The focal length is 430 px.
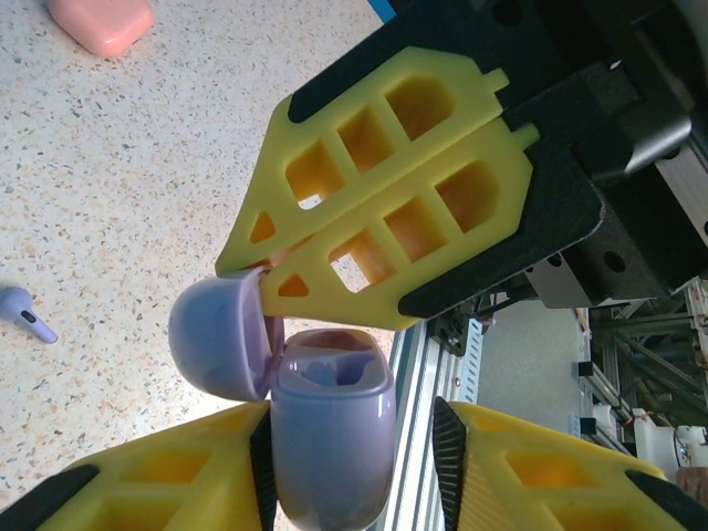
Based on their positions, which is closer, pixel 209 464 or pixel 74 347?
pixel 209 464

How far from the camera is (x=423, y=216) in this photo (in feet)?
0.264

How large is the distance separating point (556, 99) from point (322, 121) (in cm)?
4.1

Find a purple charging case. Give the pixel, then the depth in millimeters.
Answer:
(332, 437), 64 millimeters

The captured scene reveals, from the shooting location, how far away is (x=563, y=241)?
2.89 inches

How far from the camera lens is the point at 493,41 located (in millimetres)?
75

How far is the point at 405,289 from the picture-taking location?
0.263 ft

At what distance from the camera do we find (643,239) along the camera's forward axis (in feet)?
0.317

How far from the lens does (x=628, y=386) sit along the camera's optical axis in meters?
3.385

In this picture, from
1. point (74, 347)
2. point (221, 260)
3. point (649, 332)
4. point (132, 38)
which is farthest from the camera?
point (649, 332)

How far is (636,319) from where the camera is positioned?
3131 millimetres

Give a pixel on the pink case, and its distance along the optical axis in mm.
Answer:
[102,20], 259 mm

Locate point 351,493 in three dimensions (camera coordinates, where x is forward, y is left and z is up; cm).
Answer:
(6.7, 0.0, -3.6)

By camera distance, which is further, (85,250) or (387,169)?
(85,250)

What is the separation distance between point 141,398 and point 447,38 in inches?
10.06

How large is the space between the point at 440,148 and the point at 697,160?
0.050 m

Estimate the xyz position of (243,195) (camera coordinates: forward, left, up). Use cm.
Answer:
(33.7, 8.6, 5.4)

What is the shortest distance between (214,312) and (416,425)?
408mm

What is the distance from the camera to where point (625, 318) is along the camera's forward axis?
3159mm
